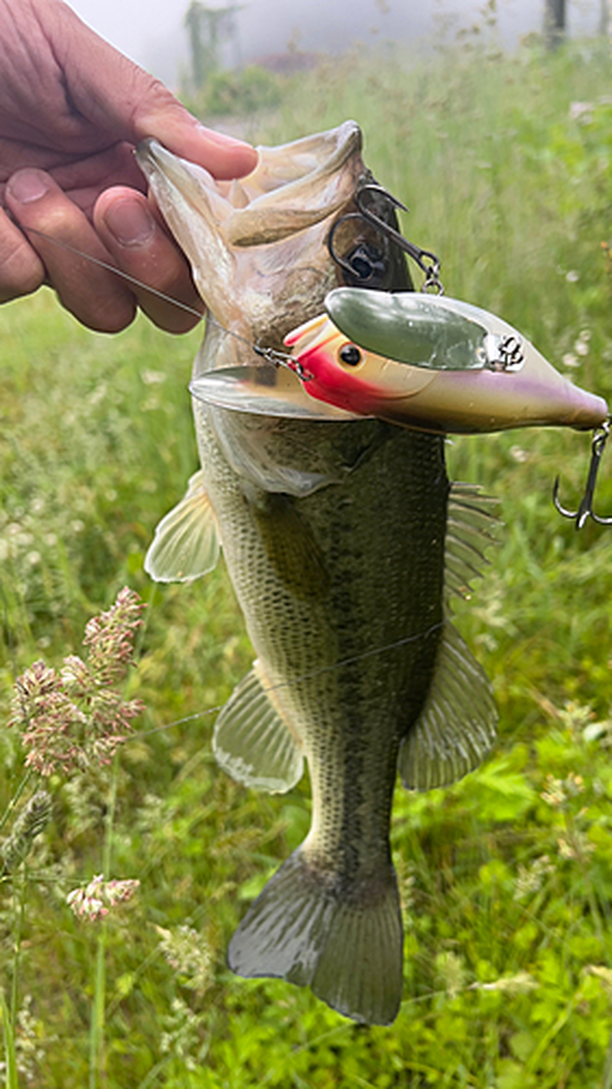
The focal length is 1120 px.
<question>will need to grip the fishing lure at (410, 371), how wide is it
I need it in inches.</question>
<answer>I'd say 1.5 in.</answer>
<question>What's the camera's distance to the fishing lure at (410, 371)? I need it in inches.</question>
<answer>That's 12.8 in.</answer>
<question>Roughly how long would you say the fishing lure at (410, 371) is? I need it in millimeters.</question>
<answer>120 mm or so.</answer>
